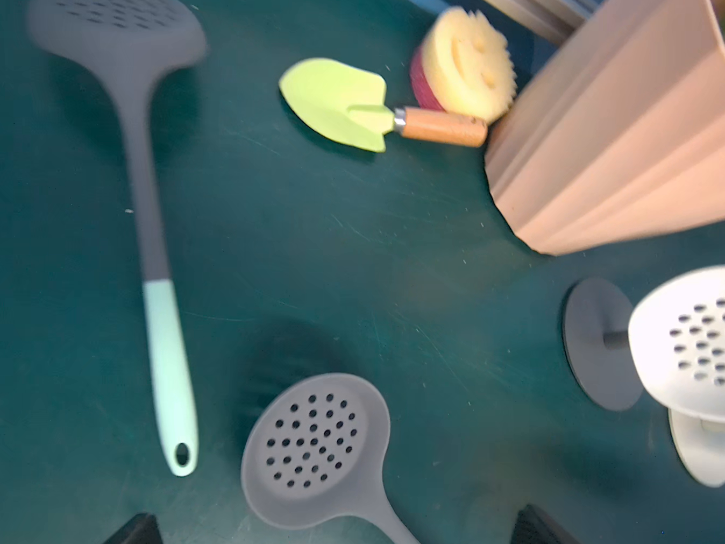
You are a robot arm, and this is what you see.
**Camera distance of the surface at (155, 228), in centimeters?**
21.1 centimeters

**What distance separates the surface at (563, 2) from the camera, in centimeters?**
38.3 centimeters

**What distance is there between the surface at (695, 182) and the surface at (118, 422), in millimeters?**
384 millimeters

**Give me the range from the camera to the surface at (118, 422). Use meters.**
0.194 meters

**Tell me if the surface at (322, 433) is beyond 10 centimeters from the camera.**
Yes

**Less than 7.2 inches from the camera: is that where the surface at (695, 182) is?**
No

